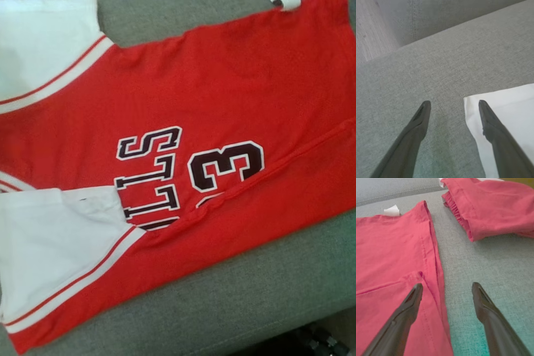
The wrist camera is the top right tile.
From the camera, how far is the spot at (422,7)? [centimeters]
22.8

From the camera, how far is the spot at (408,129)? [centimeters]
7.5

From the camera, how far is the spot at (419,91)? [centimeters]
12.7

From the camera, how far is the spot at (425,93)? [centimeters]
12.5

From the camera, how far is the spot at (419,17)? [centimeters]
23.9

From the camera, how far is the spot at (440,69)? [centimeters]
13.6

